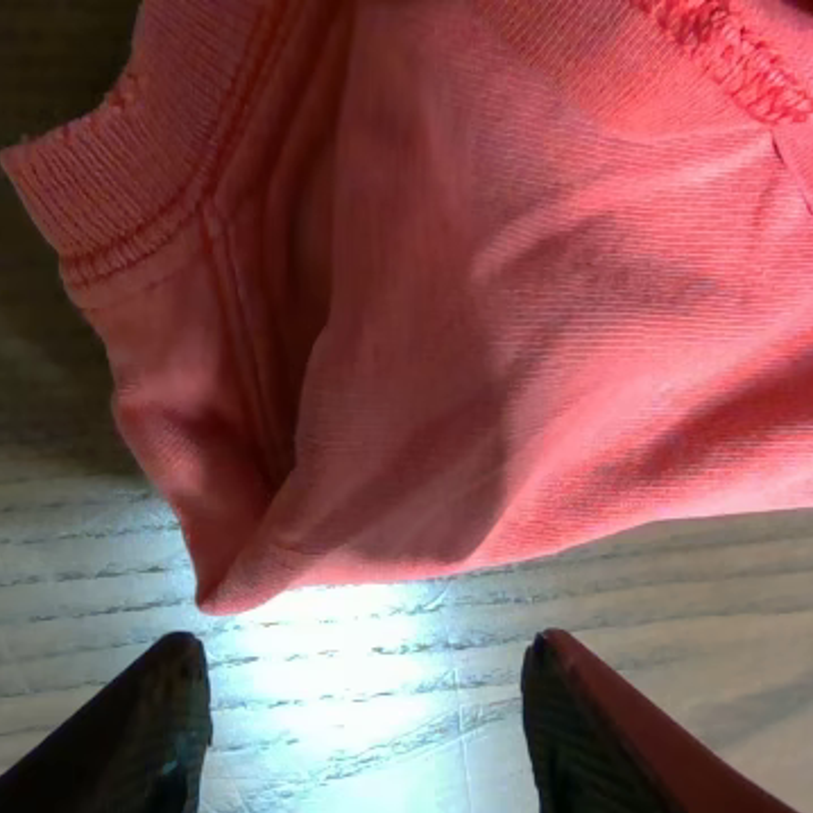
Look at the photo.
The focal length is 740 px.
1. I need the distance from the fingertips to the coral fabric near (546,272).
around 56 millimetres
